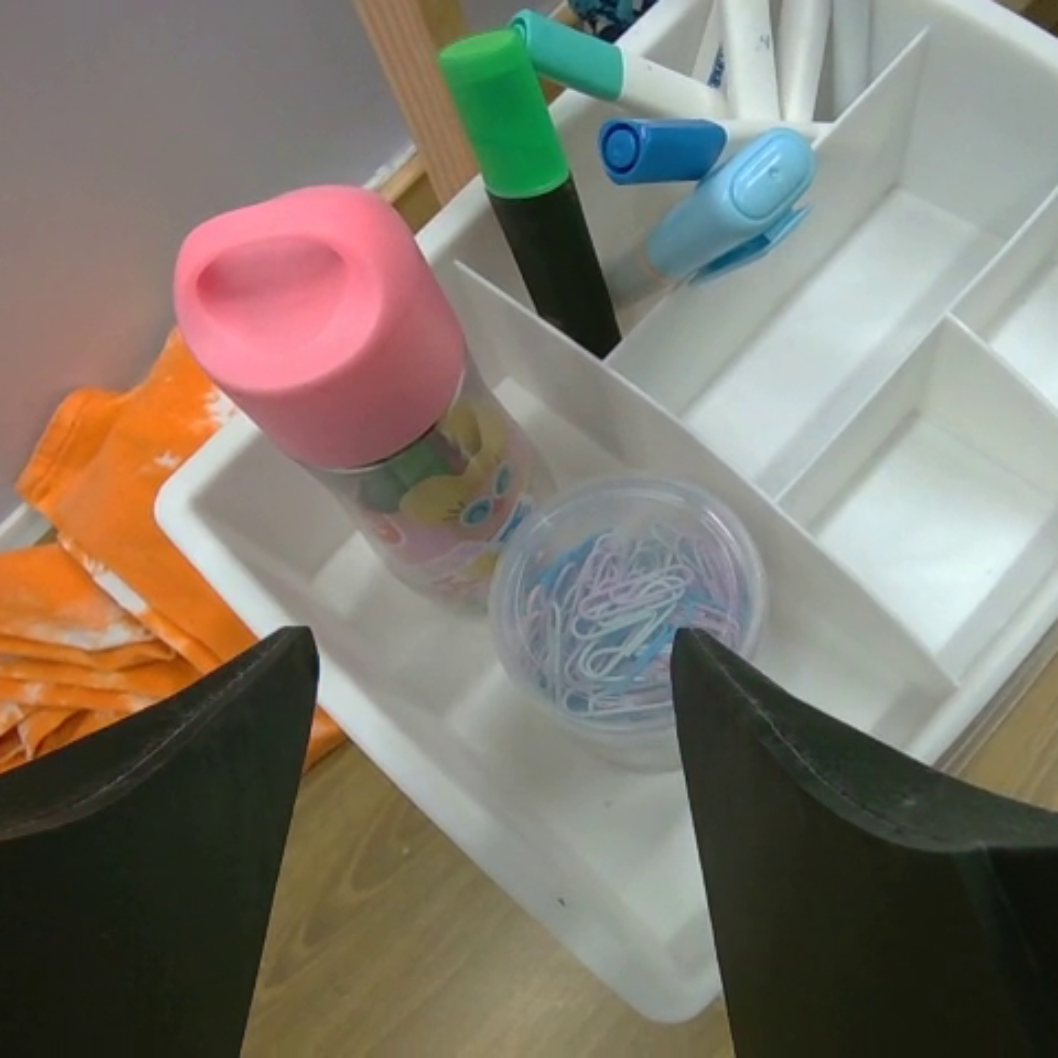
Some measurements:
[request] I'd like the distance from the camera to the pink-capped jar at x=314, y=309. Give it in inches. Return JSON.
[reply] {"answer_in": 5.3}
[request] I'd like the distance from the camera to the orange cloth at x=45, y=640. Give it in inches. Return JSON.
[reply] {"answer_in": 17.1}
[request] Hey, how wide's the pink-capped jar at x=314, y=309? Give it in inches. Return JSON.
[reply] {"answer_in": 1.5}
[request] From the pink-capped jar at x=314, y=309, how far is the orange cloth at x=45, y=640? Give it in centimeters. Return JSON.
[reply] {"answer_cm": 37.7}
